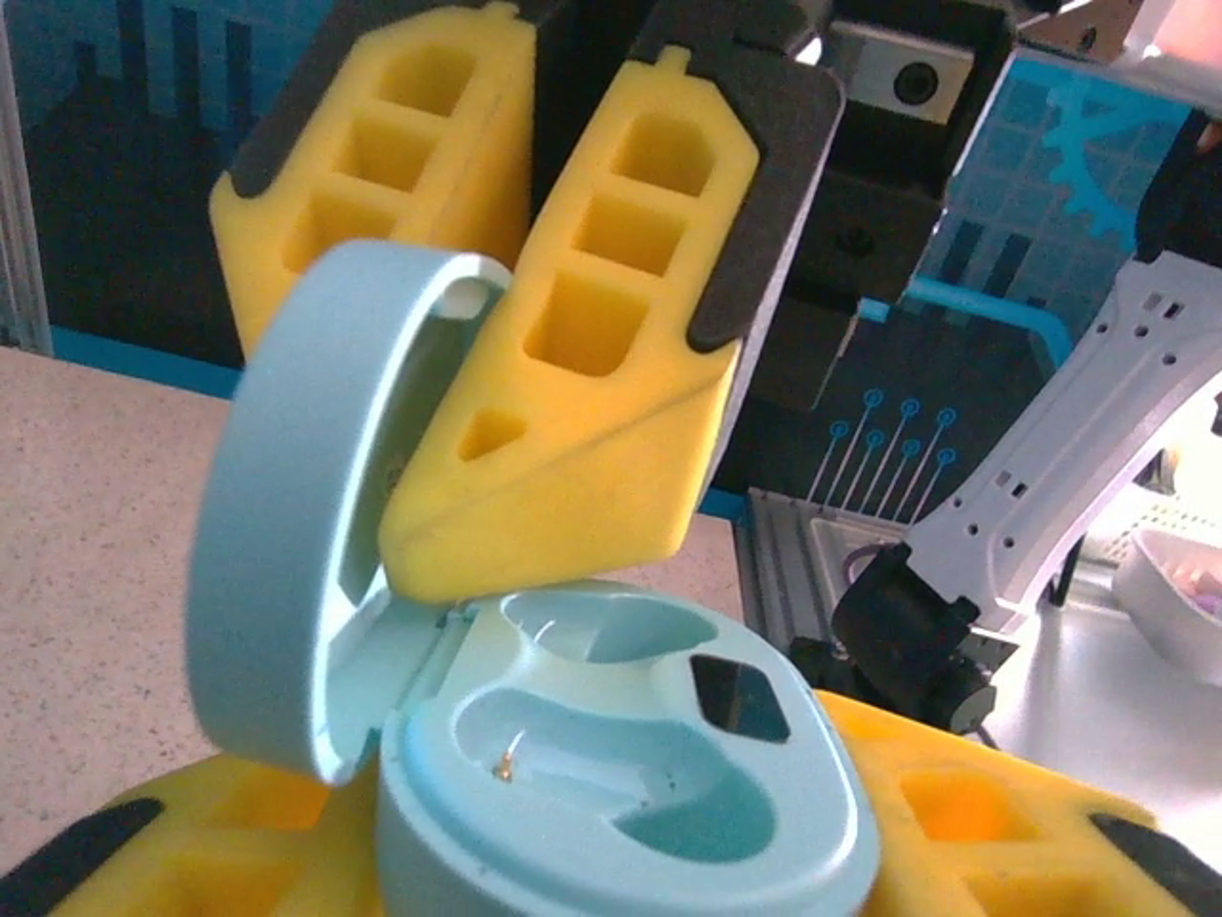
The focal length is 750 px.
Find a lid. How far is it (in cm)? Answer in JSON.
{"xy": [289, 537], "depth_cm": 4.7}
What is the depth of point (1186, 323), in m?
0.332
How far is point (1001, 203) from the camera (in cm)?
60.3
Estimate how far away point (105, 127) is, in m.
0.624
